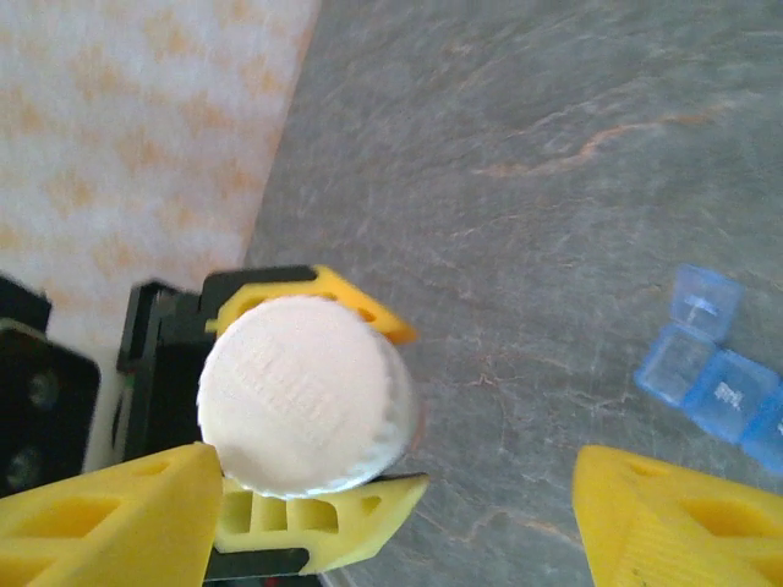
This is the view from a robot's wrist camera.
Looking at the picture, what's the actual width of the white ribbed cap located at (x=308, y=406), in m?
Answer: 0.045m
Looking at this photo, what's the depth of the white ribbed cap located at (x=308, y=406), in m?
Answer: 0.100m
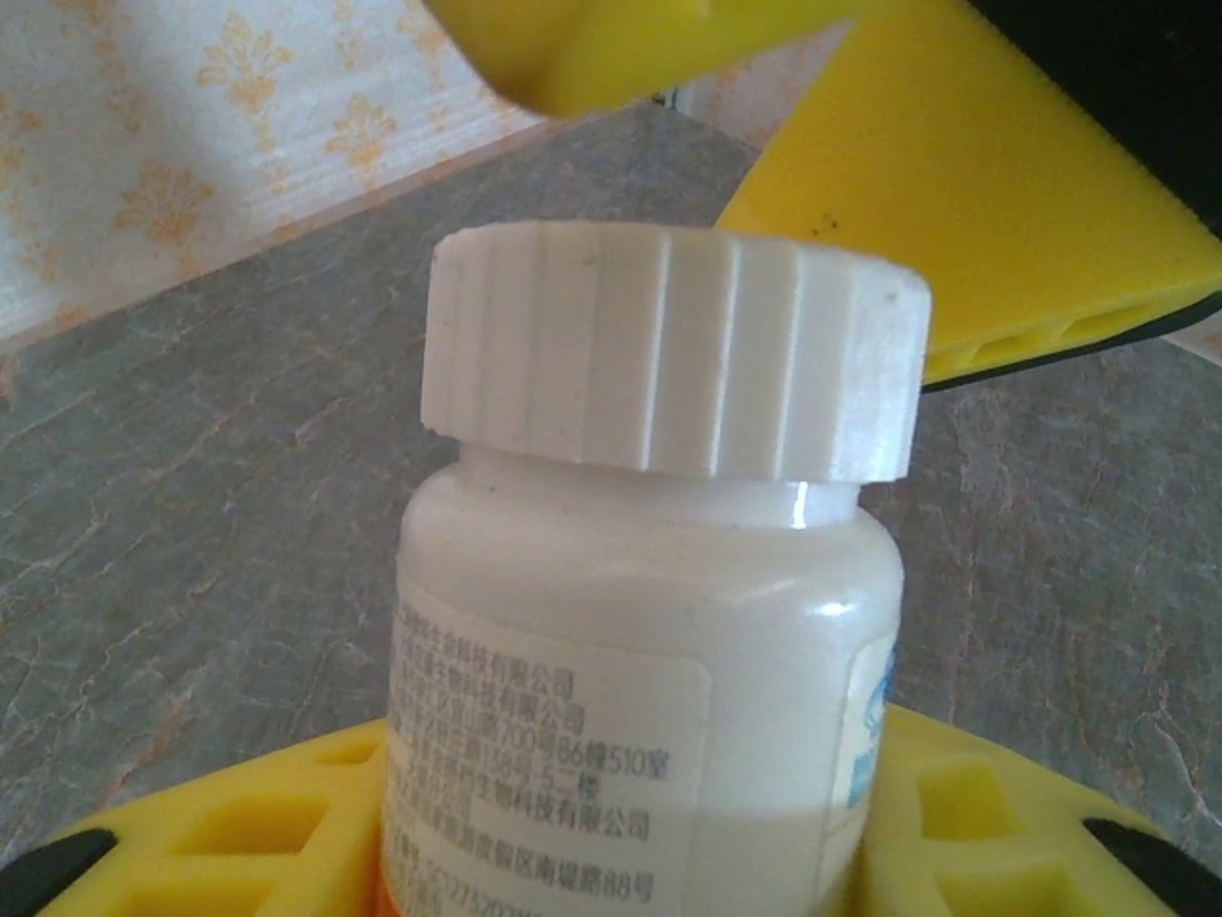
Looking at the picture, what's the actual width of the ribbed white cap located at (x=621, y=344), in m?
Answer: 0.018m
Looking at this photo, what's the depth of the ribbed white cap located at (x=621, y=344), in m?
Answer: 0.056m
